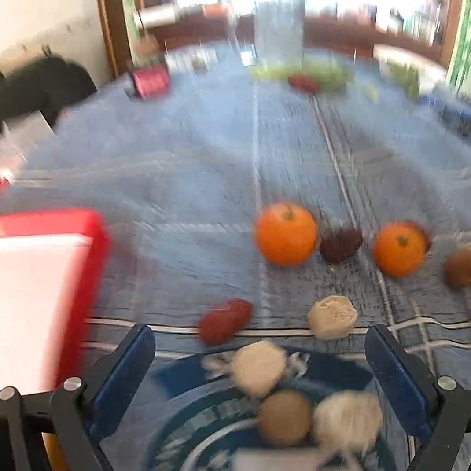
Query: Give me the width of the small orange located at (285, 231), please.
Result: 3.3 centimeters
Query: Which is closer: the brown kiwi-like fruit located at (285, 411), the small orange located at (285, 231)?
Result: The brown kiwi-like fruit
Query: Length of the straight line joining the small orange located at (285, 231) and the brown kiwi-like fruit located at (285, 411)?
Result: 8.5 centimeters
